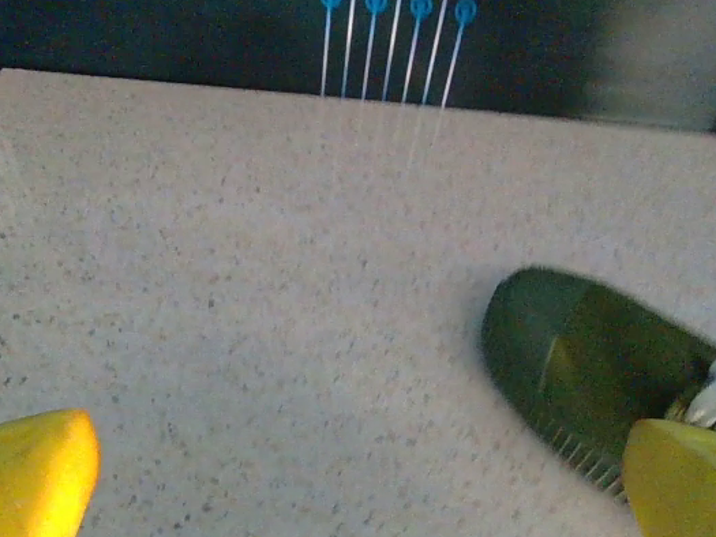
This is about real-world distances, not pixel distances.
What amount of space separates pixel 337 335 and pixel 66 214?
19.0 centimetres

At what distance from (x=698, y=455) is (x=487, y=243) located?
287 mm

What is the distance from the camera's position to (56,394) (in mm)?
247

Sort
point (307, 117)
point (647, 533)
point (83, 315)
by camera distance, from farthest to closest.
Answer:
point (307, 117), point (83, 315), point (647, 533)

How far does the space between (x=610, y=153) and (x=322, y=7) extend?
27.3 cm

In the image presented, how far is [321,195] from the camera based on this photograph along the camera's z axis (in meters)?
0.371

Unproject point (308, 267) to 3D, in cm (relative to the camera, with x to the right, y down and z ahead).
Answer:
(-3.0, -0.1, 32.2)

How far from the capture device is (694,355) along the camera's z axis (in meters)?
0.247

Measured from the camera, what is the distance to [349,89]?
467 mm

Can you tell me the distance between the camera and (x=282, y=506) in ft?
0.738

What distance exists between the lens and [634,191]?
421 mm

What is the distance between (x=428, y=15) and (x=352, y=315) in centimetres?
27.0

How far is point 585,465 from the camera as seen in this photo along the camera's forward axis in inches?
9.48

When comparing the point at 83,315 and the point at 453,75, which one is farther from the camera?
the point at 453,75

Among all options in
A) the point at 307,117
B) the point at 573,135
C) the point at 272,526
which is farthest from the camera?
the point at 573,135

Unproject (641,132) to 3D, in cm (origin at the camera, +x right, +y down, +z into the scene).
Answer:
(26.3, -12.6, 48.8)

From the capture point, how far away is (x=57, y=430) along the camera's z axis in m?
0.084

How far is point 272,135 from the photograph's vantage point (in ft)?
1.363

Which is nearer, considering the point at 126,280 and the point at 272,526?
the point at 272,526

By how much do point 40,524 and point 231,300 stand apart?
0.219 metres

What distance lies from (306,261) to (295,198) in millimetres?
61

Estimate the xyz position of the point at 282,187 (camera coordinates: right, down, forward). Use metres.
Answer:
(-0.053, -0.057, 0.372)
